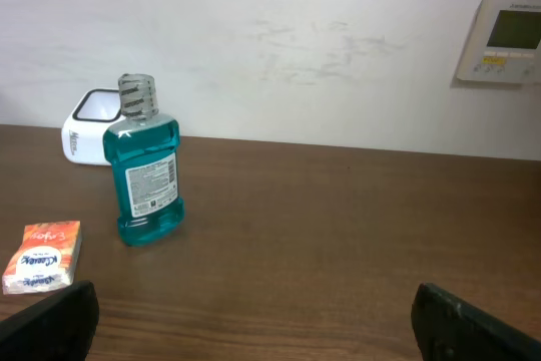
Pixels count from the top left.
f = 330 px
Input: In a left-to-right mirrored copy of this picture, which half holds the bottle at x=147, y=164: right or left?
Output: right
Input: A person stands in front of the camera, facing it. Which of their hands, right or left, is nearer to the box at x=44, y=257?
Output: right
